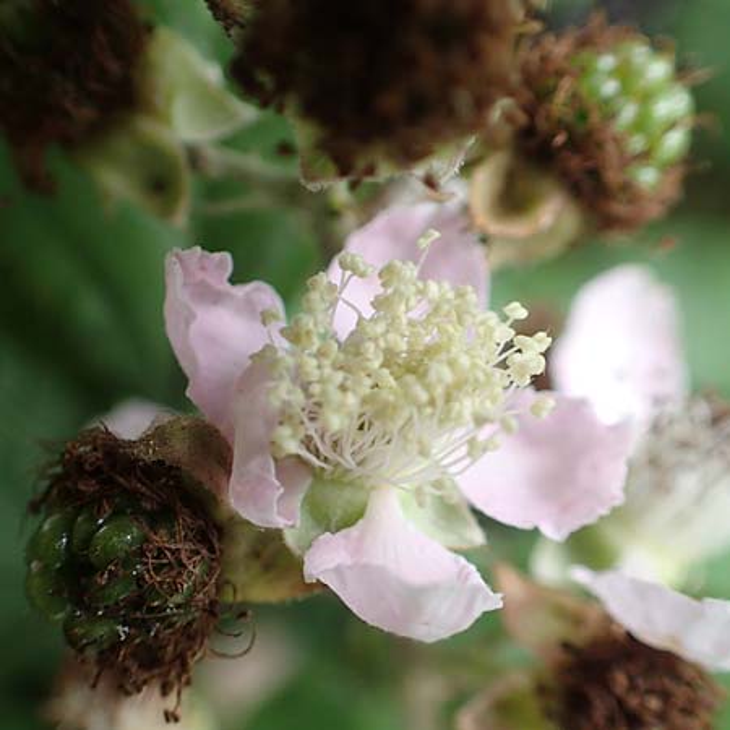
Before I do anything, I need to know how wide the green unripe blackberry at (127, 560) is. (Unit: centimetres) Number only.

0.9

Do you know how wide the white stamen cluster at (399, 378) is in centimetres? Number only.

1.3

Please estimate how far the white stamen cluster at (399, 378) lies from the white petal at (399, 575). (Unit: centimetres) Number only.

1.0

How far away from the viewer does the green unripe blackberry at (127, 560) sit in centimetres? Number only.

10.1

